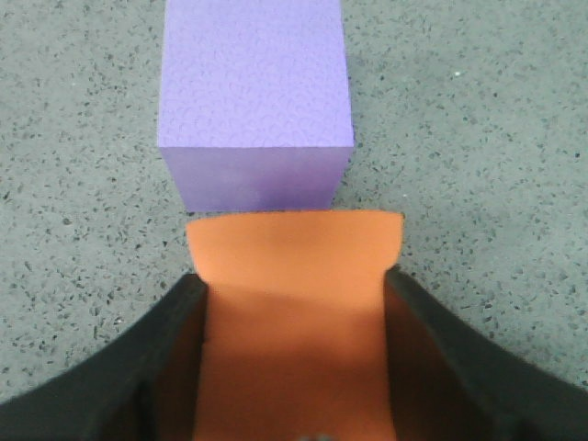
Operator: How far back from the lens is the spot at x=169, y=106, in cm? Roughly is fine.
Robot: 14 centimeters.
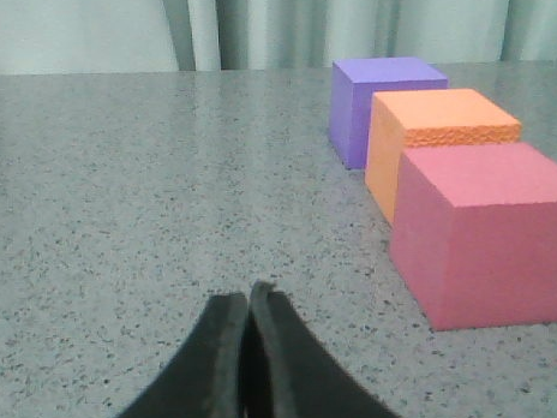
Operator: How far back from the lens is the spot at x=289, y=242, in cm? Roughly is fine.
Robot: 31 centimeters.
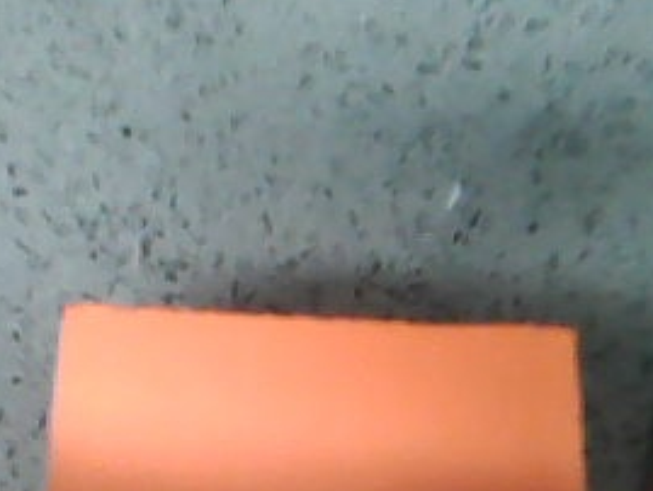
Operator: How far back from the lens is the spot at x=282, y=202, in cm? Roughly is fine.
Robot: 21 centimeters.
